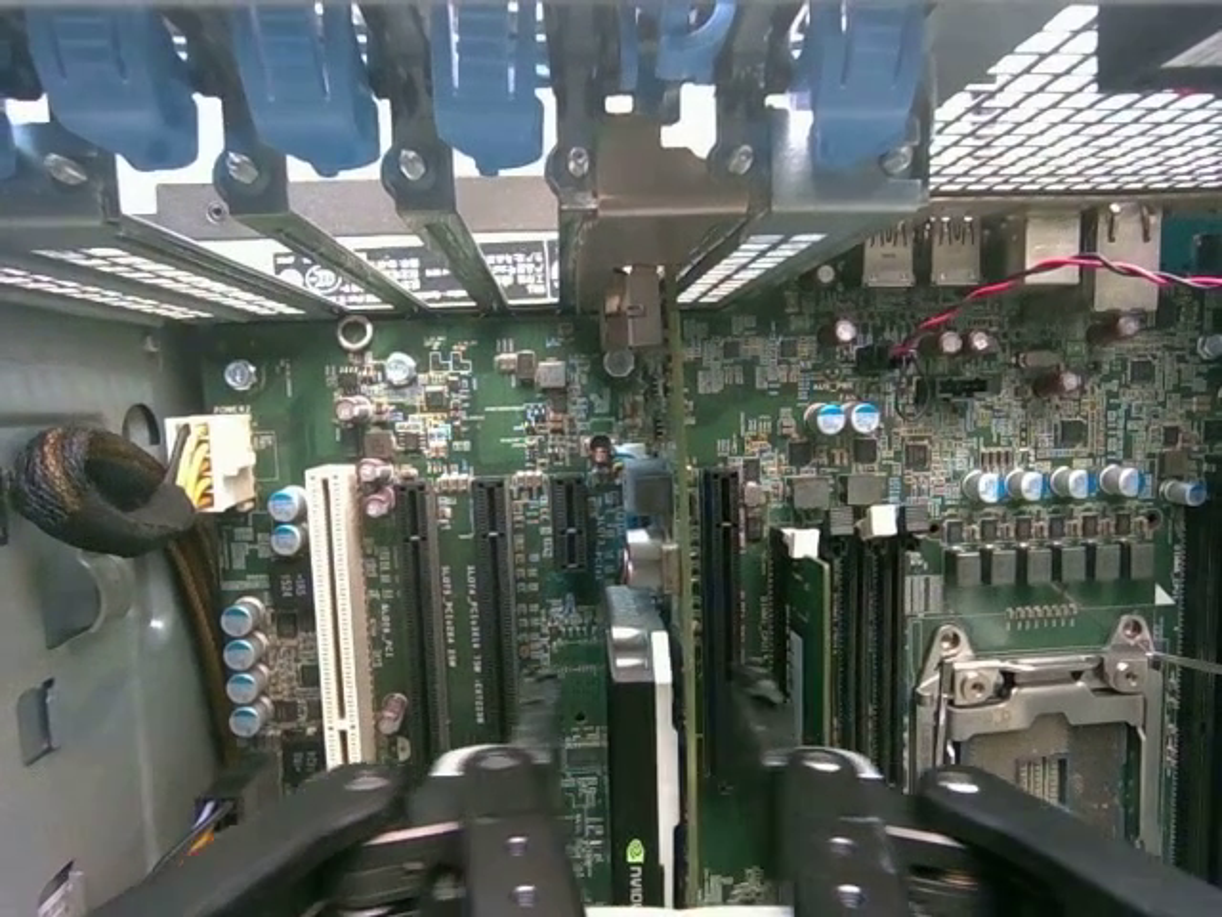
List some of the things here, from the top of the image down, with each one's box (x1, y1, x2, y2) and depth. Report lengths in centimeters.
- blue plastic clip: [430, 0, 542, 176]; 8.2 cm
- blue plastic clip: [798, 0, 926, 170]; 8.0 cm
- blue plastic clip: [657, 0, 737, 84]; 8.4 cm
- blue plastic clip: [231, 4, 380, 176]; 7.8 cm
- blue plastic clip: [25, 8, 199, 170]; 7.7 cm
- green motherboard: [204, 283, 1222, 904]; 19.2 cm
- white power connector: [164, 413, 256, 512]; 17.8 cm
- black braided cable: [11, 426, 195, 558]; 14.1 cm
- white expansion slot: [306, 464, 376, 768]; 18.8 cm
- black expansion slot: [699, 468, 741, 778]; 20.0 cm
- black expansion slot: [550, 474, 590, 573]; 20.1 cm
- black expansion slot: [472, 478, 517, 741]; 20.0 cm
- black expansion slot: [395, 481, 451, 778]; 20.6 cm
- black expansion slot: [1174, 502, 1222, 885]; 21.5 cm
- blue capacitor: [220, 596, 265, 638]; 19.5 cm
- blue capacitor: [223, 632, 267, 671]; 19.5 cm
- blue capacitor: [225, 665, 269, 705]; 19.6 cm
- blue capacitor: [229, 697, 273, 739]; 19.6 cm

